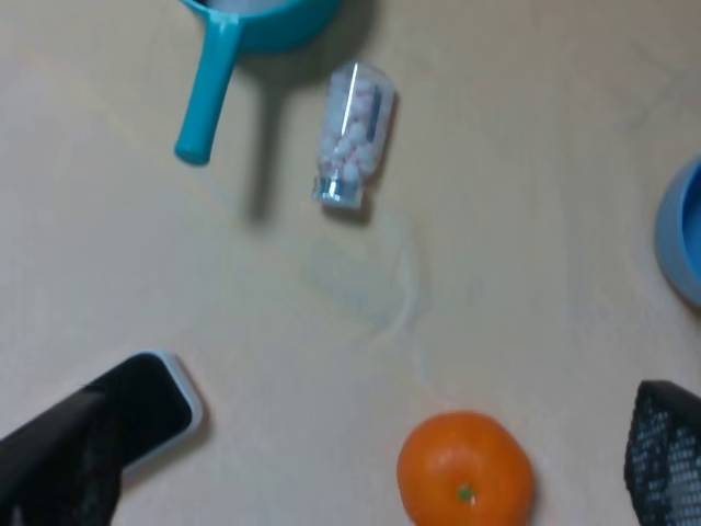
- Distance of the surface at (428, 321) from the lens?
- 413 millimetres
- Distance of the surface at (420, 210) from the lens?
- 416 millimetres
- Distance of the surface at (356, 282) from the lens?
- 416 millimetres
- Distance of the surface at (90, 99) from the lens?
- 431 millimetres
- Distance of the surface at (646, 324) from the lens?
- 404 millimetres
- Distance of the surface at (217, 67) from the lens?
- 351 millimetres
